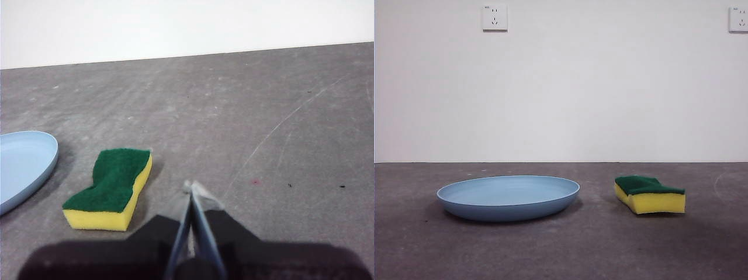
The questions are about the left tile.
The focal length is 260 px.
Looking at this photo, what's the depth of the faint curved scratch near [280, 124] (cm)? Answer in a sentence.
In camera coordinates, the faint curved scratch near [280, 124] has a depth of 39.7 centimeters.
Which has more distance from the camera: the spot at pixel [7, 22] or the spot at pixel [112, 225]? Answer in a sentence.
When the spot at pixel [112, 225] and the spot at pixel [7, 22] are compared by camera distance, the farther is the spot at pixel [7, 22].
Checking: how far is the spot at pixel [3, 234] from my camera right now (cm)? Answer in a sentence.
Seen from the camera, the spot at pixel [3, 234] lies at a depth of 28.4 centimeters.
